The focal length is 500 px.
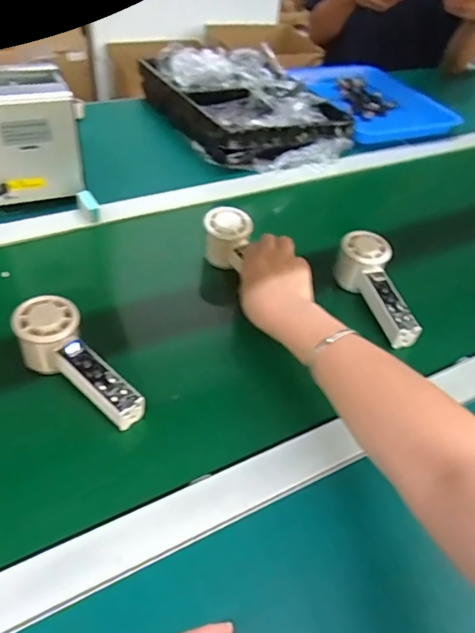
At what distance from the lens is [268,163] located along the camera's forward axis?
844 mm

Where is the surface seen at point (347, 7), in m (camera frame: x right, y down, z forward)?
(0.269, -0.756, 1.226)

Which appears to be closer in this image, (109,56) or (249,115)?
(249,115)

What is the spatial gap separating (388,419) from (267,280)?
7.94 inches

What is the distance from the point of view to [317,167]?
851mm

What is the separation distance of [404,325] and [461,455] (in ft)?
0.82

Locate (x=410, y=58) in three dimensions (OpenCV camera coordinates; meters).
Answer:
(0.462, -0.691, 1.340)

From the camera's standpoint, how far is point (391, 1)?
1089 millimetres

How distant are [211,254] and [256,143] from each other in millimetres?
288

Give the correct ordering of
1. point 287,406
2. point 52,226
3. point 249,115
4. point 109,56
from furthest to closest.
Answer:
point 109,56
point 249,115
point 52,226
point 287,406

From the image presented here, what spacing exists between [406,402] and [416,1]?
1183 millimetres

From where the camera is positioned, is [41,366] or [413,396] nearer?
[413,396]

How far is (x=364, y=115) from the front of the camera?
1021mm

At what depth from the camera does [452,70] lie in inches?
51.99

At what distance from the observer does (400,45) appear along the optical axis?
4.287 feet

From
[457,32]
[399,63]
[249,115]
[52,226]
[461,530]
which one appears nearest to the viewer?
[461,530]

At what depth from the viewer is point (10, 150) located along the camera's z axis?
64.2 cm

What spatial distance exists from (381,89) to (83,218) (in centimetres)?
84.7

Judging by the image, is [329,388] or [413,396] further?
[329,388]

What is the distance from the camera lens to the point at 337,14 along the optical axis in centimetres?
127.2

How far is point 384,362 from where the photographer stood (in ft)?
1.33

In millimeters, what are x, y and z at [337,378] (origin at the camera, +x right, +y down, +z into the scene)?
(84, 52, 420)

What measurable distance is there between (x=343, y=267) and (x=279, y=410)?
0.23 m
